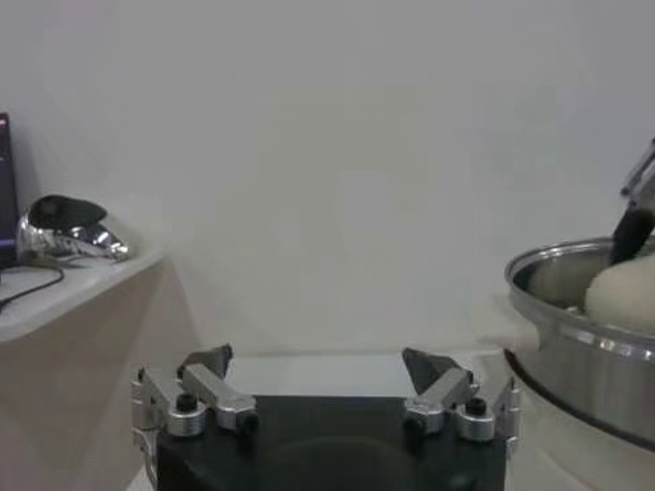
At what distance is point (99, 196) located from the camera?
74.4 centimetres

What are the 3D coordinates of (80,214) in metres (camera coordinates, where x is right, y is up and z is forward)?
(-0.396, 0.050, 0.679)

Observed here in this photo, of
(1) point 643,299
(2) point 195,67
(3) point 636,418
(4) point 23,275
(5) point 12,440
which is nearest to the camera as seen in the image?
(3) point 636,418

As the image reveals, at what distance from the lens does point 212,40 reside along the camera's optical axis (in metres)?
0.680

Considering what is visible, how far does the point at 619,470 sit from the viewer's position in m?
0.295

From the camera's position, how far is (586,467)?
12.49 inches

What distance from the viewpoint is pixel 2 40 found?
71.3cm

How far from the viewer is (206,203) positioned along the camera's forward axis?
0.728 metres

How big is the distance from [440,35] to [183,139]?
1.407 ft

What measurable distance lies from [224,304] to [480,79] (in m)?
0.542

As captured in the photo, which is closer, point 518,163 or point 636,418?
point 636,418

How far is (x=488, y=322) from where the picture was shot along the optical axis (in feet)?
1.195

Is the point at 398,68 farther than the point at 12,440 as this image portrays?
No

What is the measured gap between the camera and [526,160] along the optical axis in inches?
26.36

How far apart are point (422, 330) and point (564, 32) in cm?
48.3

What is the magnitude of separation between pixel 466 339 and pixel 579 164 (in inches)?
12.37

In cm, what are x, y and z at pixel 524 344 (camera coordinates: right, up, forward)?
(14.8, -7.5, 33.7)
